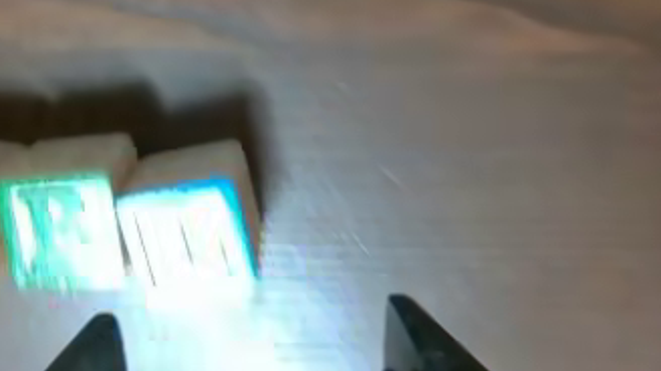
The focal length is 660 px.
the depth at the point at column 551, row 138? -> 186 mm
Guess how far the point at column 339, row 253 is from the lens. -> 195 mm
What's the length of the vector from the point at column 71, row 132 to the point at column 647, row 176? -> 160 mm
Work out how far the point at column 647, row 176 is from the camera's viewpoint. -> 192 mm
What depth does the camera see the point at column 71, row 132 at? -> 178 mm
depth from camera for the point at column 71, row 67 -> 171 mm
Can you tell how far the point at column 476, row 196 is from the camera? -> 191 mm
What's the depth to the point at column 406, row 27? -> 173 mm
